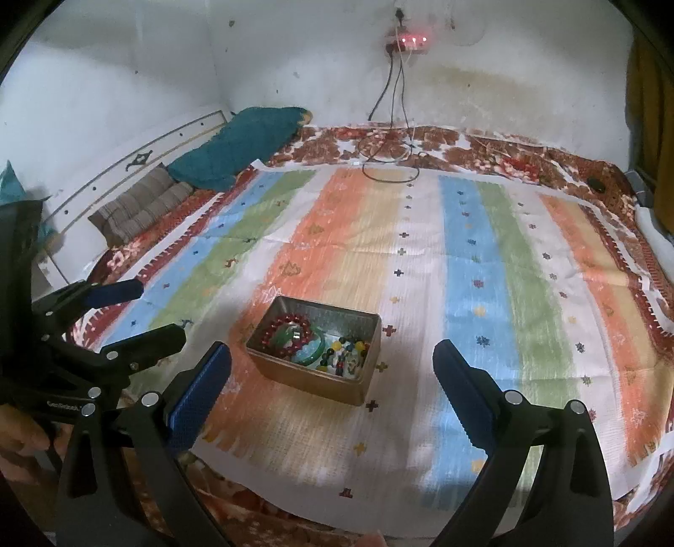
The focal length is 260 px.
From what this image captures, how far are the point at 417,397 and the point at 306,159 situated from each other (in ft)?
2.828

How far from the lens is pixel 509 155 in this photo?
72.6cm

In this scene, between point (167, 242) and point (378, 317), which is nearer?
point (378, 317)

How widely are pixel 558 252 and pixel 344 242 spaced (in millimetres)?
483

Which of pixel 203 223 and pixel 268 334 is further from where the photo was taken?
pixel 203 223

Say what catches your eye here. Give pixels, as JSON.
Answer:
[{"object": "red bracelet", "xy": [287, 330]}]

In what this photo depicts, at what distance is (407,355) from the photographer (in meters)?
0.314

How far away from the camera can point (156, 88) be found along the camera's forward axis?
69.8 cm

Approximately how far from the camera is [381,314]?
1.217 ft

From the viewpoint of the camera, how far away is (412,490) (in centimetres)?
18.3

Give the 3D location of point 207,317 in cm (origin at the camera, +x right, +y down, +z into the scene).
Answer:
(-21.5, 6.9, 39.2)

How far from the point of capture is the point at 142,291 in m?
0.184

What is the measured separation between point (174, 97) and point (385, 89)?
95.6 centimetres

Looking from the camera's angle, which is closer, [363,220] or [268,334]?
[268,334]

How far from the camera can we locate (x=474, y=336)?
318mm

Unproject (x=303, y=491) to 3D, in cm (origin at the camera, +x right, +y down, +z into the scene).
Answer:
(-3.3, 21.8, 19.2)

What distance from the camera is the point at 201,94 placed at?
0.941 metres

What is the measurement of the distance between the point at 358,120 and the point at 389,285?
3.015 ft
